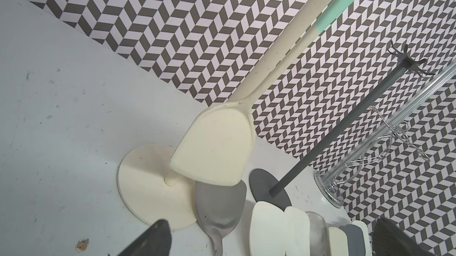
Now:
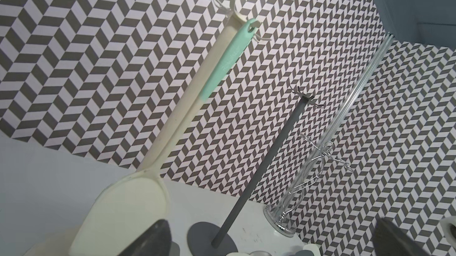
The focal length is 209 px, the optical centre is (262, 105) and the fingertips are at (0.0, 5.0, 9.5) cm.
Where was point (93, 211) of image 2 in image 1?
[191, 131]
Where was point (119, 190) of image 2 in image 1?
[213, 116]
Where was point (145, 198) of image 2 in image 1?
[234, 132]
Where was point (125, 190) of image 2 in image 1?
[219, 118]
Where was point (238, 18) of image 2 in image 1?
out of view
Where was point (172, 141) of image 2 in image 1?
[273, 75]
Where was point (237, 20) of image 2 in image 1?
out of view
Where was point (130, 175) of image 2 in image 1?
[224, 104]
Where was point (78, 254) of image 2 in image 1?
[175, 167]
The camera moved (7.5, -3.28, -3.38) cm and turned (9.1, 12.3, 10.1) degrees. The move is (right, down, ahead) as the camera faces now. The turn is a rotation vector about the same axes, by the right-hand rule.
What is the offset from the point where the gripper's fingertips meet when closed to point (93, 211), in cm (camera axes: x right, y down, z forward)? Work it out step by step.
Same point in image 1: (191, 131)
Lens distortion: small
With the camera's turn undone = (191, 131) rotated by (-9.1, -12.3, -10.1) degrees = (142, 189)
Shift in x = 142 - 93 = 49 px
Pixels from centre = 142 - 262 = -120 px
Depth = (focal length * move right - pixels from centre * move ahead) / shift = (209 * 7.5 - (-120) * (-3.38)) / 49 = (1567.5 - 405.6) / 49 = 1161.9 / 49 = 23.7 cm
Right of the camera ~ -19.3 cm
Down from the camera ~ 11.3 cm
Offset = (right, down, depth) - fingertips = (-19.3, 11.3, 23.7) - (0.0, 5.0, 9.5) = (-19.3, 6.3, 14.2) cm
Would closing now pinch that exact spot? no
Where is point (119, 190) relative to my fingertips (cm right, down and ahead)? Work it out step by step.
Same point in image 1: (213, 116)
Lens distortion: small
With the camera's turn undone = (213, 116) rotated by (-9.1, -12.3, -10.1) degrees = (167, 166)
Shift in x = 167 - 119 = 48 px
Pixels from centre = 167 - 262 = -95 px
Depth = (focal length * move right - pixels from centre * move ahead) / shift = (209 * 7.5 - (-95) * (-3.38)) / 48 = (1567.5 - 321.1) / 48 = 1246.4 / 48 = 26.0 cm
Right of the camera ~ -17.9 cm
Down from the camera ~ 10.0 cm
Offset = (right, down, depth) - fingertips = (-17.9, 10.0, 26.0) - (0.0, 5.0, 9.5) = (-17.9, 5.0, 16.5) cm
Would closing now pinch that exact spot? no
